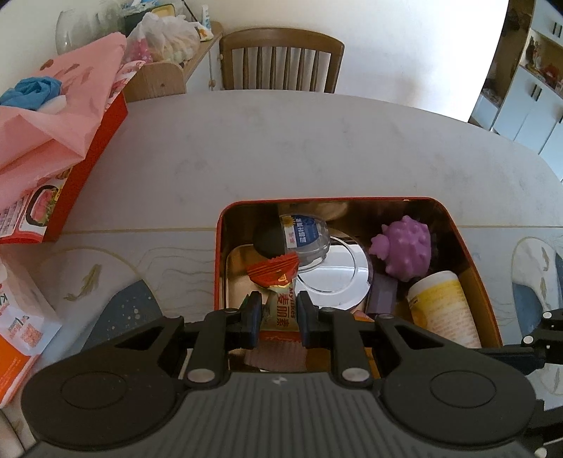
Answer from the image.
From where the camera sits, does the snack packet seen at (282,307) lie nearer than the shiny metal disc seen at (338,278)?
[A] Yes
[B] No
A
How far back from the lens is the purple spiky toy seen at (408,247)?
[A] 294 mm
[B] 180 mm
B
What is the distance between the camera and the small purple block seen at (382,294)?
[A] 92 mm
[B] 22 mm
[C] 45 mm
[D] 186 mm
D
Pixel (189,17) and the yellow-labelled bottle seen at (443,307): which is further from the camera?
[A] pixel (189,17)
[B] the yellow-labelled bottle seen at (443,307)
A
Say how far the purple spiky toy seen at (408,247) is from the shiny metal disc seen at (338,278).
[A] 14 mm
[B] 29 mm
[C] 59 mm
C
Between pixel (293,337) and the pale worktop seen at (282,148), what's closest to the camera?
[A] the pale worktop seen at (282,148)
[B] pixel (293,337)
B
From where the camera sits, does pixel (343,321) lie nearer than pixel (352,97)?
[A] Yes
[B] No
A
